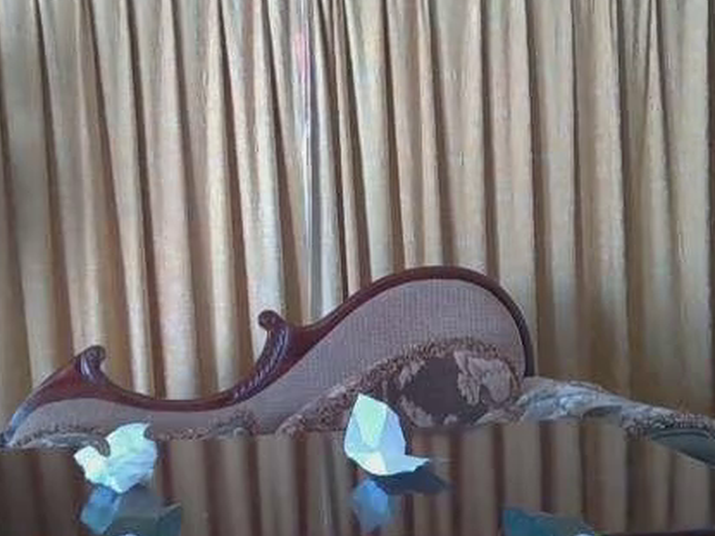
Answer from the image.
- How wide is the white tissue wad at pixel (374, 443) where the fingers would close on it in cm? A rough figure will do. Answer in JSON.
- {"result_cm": 9}
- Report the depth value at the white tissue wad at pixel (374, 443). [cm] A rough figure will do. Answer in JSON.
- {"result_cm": 72}
